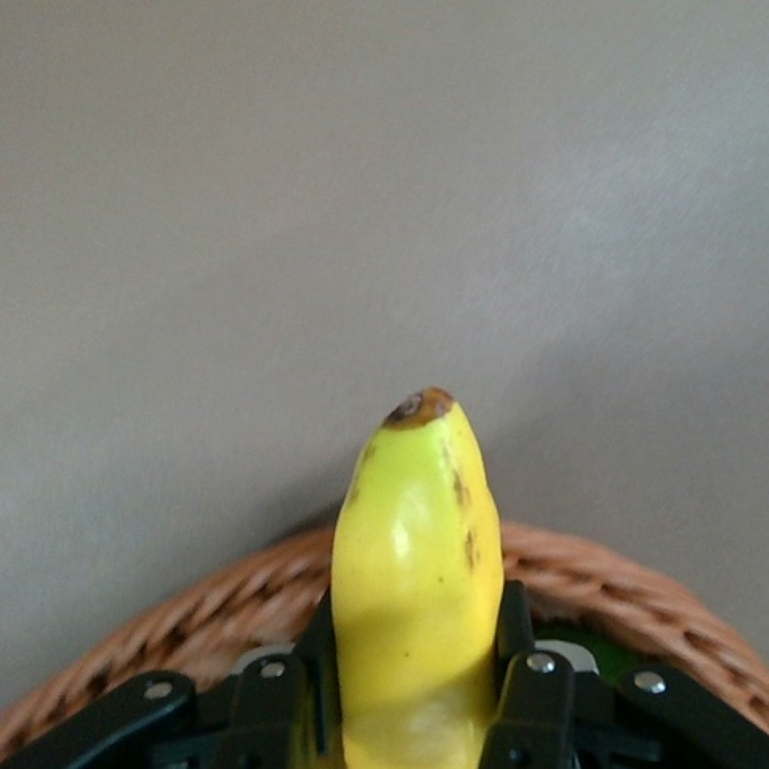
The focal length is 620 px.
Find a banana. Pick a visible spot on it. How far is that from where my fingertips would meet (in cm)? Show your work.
Where the fingertips would meet: pixel (424, 612), depth ≈ 16.4 cm
Banana: pixel (417, 569), depth ≈ 12.0 cm
Forward = object depth - fingertip depth = 12.0 - 16.4 = -4.4 cm
Right of the fingertips ≈ 0.2 cm
Down from the fingertips ≈ -2.4 cm
Total distance = sqrt(forward^2 + right^2 + down^2) = sqrt((-4.4)^2 + 0.2^2 + (-2.4)^2) = 5.0 cm
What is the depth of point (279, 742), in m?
0.089
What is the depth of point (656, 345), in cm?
24.0
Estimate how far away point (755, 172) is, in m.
0.243
